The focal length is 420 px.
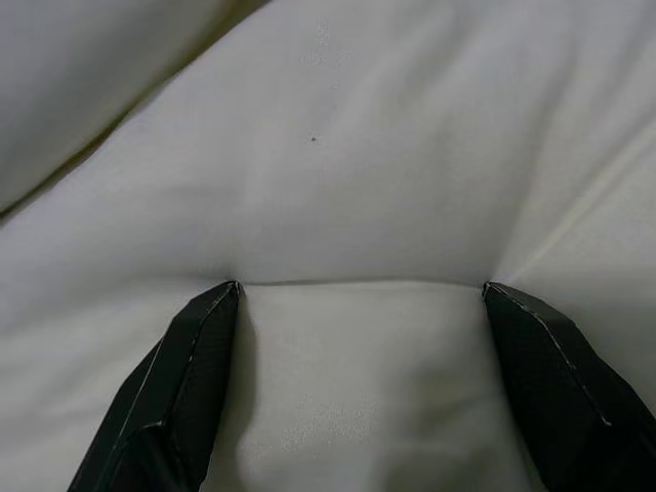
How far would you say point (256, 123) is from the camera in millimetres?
101

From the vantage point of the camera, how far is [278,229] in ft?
0.326

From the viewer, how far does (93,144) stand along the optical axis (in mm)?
111

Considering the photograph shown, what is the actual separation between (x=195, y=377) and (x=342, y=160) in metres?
0.056

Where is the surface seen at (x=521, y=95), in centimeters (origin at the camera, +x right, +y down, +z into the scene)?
(4.7, -3.5, 9.8)

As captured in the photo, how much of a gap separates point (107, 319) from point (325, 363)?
0.191 ft

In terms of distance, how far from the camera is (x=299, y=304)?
0.103m

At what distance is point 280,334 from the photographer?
10.0cm

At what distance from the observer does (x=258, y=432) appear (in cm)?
8.8

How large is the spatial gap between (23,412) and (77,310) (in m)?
0.028

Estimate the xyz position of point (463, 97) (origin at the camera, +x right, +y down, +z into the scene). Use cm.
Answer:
(3.3, -3.4, 9.8)

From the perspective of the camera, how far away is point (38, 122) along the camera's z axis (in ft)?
0.327

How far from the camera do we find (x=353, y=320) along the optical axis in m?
0.098

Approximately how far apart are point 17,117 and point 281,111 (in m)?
0.062

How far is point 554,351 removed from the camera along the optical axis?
7.7 cm

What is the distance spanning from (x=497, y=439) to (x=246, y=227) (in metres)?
0.074

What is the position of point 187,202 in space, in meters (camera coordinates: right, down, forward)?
(-0.034, -0.010, 0.100)

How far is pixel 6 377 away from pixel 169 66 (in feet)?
0.297
